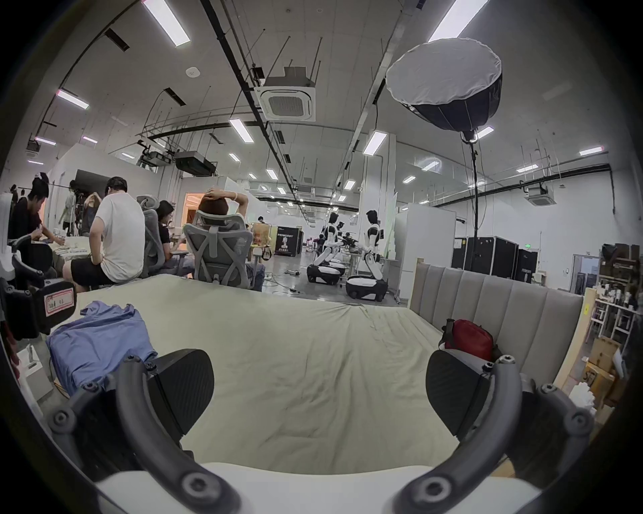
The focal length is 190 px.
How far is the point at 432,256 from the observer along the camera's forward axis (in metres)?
3.023

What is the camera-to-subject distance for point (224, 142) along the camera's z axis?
625.8 centimetres

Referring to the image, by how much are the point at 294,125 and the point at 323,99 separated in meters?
1.876

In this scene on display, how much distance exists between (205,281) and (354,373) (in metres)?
1.303

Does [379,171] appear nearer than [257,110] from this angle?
No

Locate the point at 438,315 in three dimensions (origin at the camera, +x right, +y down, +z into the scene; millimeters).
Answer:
(656, 327, 906)

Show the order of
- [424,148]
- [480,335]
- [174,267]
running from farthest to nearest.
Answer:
[424,148], [174,267], [480,335]

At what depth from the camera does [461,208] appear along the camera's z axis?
644.7cm

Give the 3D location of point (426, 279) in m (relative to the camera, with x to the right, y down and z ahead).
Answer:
(0.675, 0.144, 1.108)

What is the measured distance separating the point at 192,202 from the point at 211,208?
696.4cm

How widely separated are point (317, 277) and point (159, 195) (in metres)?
7.011

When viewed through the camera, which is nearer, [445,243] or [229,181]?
[445,243]

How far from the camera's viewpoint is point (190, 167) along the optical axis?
537.9 cm

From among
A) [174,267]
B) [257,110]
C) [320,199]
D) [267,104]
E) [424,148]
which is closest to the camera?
[174,267]

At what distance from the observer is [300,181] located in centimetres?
817.2

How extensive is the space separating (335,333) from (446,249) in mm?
3119

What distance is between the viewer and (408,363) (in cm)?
58.5

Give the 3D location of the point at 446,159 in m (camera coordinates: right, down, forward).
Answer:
(5.053, -3.962, 5.939)

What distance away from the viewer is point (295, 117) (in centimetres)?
301.8

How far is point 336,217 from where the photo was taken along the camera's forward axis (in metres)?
4.111

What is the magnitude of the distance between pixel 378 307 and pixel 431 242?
2.396m

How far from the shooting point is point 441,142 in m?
4.969
